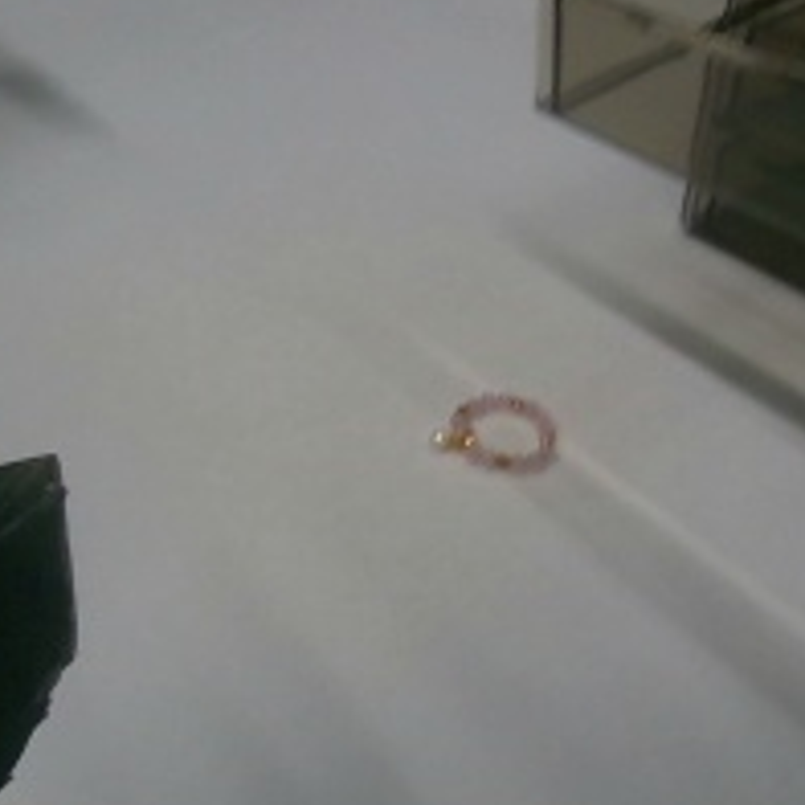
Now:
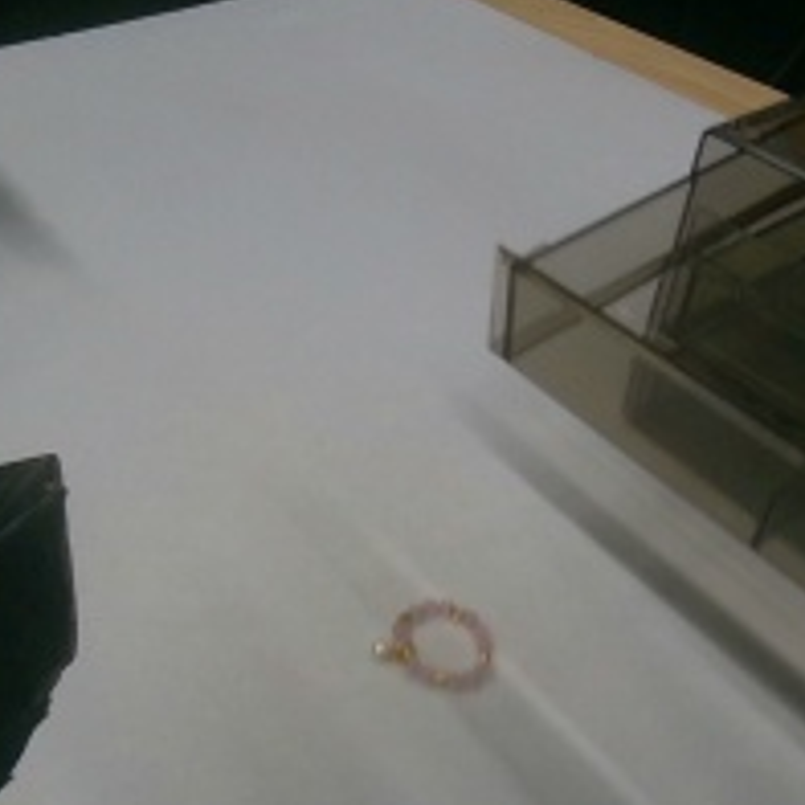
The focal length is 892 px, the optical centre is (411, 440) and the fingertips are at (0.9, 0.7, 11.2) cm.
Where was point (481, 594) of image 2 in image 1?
[540, 385]
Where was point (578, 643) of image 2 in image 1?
[646, 426]
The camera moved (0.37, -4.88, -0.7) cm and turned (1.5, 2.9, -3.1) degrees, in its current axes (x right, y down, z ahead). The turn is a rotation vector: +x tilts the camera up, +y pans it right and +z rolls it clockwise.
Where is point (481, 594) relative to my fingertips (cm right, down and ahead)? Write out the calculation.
Match in image 1: (540, 385)
Lens distortion: small
Corrected for the turn = (540, 385) rotated by (-1.5, -2.9, 3.1) degrees = (496, 414)
Parallax in y = 414 - 594 = -180 px
Pixels from centre = 414 - 440 = -26 px
Depth = (focal length * move down - pixels from centre * move ahead) / parallax = (892 * (-4.88) - (-26) * (-0.7)) / (-180) = (-4352.96 - 18.2) / (-180) = -4371.16 / (-180) = 24.3 cm
Right of the camera = (x - centre x) * depth / focal length = (481 - 411) * 24.3 / 892 = 1.9 cm
Down from the camera = (y - centre y) * depth / focal length = (594 - 440) * 24.3 / 892 = 4.2 cm
Offset = (right, down, depth) - fingertips = (1.9, 4.2, 24.3) - (0.9, 0.7, 11.2) = (1.0, 3.5, 13.1) cm
Is that point where the fingertips would close? no
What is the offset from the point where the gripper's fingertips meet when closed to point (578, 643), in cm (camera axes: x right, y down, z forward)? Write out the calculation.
Match in image 1: (646, 426)
Lens distortion: small
Corrected for the turn = (646, 426) rotated by (-1.5, -2.9, 3.1) degrees = (598, 461)
Parallax in y = 461 - 643 = -182 px
Pixels from centre = 461 - 440 = 21 px
Depth = (focal length * move down - pixels from centre * move ahead) / parallax = (892 * (-4.88) - 21 * (-0.7)) / (-182) = (-4352.96 - (-14.7)) / (-182) = -4338.26 / (-182) = 23.8 cm
Right of the camera = (x - centre x) * depth / focal length = (578 - 411) * 23.8 / 892 = 4.5 cm
Down from the camera = (y - centre y) * depth / focal length = (643 - 440) * 23.8 / 892 = 5.4 cm
Offset = (right, down, depth) - fingertips = (4.5, 5.4, 23.8) - (0.9, 0.7, 11.2) = (3.6, 4.7, 12.6) cm
Is that point where the fingertips would close? no
